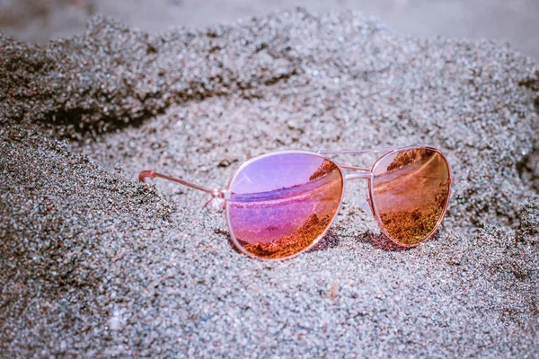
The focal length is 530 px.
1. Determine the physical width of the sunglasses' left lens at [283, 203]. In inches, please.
2.3 in
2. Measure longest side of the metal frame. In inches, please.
6.0 in
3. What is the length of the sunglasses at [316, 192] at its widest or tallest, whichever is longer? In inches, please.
5.8 in
